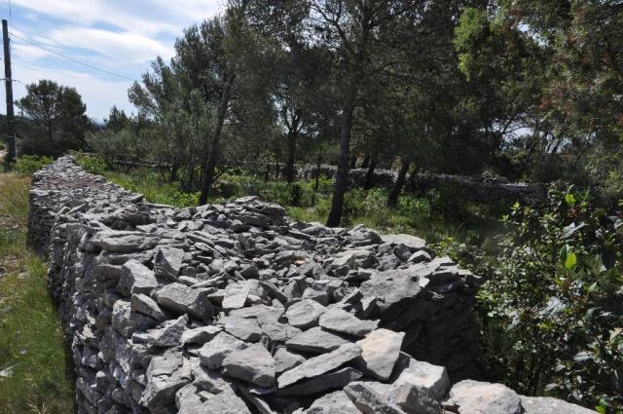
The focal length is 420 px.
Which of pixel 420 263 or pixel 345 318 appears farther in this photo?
pixel 420 263

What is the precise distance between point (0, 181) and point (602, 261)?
22910 mm

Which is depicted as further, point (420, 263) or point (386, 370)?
point (420, 263)

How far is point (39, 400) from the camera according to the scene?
520 centimetres

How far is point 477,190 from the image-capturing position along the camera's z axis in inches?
779

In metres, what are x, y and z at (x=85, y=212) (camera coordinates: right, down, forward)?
(-3.91, 0.10, 7.31)

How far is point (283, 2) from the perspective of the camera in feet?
40.8

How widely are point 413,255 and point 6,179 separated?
20914 mm

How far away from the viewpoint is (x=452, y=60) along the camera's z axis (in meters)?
12.3

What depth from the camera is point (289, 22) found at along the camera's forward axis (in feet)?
40.3

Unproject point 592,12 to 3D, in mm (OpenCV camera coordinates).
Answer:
(5041, -3495, 7594)

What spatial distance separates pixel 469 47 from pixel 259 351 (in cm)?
1086

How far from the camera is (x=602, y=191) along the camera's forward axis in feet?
50.3

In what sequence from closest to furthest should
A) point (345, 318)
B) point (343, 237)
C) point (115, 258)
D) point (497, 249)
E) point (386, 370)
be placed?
1. point (386, 370)
2. point (345, 318)
3. point (115, 258)
4. point (343, 237)
5. point (497, 249)

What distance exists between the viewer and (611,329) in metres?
2.69

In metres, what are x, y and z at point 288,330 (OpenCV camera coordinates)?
(-0.18, 0.97, 3.34)

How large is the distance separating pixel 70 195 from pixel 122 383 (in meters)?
7.92

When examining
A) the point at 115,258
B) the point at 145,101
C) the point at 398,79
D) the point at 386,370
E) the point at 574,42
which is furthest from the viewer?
the point at 145,101

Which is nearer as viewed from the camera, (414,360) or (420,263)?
(414,360)

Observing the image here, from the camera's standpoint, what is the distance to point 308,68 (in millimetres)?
12023

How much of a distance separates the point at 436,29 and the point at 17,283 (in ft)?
39.8

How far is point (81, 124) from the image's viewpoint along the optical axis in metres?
42.6

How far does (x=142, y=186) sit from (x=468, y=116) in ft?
43.4
